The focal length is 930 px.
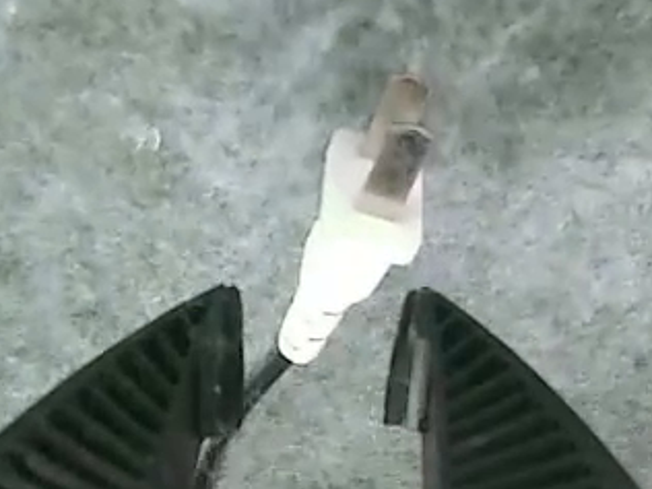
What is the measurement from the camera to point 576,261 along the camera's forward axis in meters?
0.161

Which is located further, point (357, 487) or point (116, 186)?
point (357, 487)

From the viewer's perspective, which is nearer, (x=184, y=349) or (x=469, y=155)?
(x=184, y=349)

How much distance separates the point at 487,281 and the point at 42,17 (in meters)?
0.085

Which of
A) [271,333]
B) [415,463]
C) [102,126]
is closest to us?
[102,126]

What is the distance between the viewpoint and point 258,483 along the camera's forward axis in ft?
0.624

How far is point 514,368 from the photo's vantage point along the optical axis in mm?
115

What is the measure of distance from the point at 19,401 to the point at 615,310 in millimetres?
109

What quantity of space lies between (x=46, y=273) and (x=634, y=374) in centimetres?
10.8

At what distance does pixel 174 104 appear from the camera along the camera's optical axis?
0.139 meters

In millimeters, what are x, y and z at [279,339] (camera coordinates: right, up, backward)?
(-8, -17, -165)

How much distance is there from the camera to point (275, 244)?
15.6 centimetres

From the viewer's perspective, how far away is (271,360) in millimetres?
171

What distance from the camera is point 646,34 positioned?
13.7 centimetres

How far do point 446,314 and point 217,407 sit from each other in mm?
33

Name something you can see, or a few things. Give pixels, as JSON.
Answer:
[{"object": "white two-prong plug", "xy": [368, 217]}]

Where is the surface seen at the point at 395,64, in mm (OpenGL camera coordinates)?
(10, 27, -138)

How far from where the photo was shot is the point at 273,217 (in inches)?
6.00
